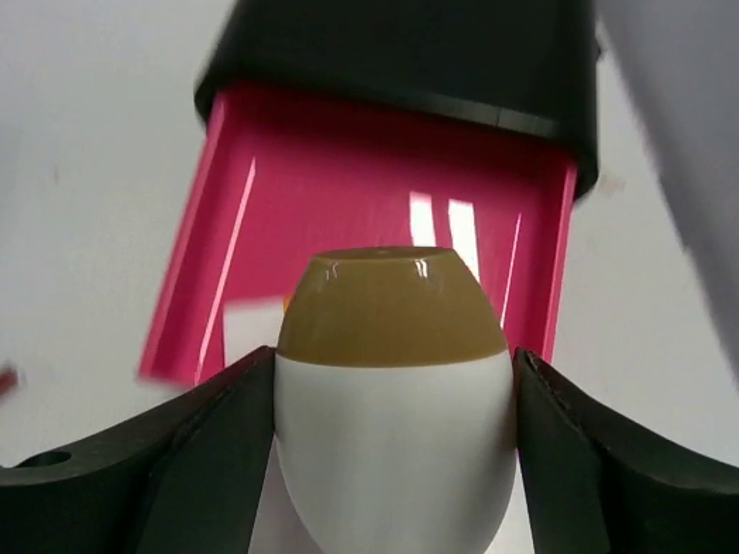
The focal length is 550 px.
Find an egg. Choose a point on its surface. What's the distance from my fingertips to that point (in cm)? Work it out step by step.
Where the fingertips would meet: at (397, 363), depth ≈ 14.9 cm
Egg: at (394, 399), depth ≈ 11.8 cm
Forward = object depth − fingertip depth = 11.8 − 14.9 = -3.1 cm
Right of the fingertips ≈ 0.1 cm
Down from the fingertips ≈ 0.4 cm
Total distance = √(forward² + right² + down²) = √((-3.1)² + 0.1² + 0.4²) = 3.1 cm
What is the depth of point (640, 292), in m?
0.436
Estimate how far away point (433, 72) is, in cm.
24.9
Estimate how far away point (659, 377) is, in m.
0.406
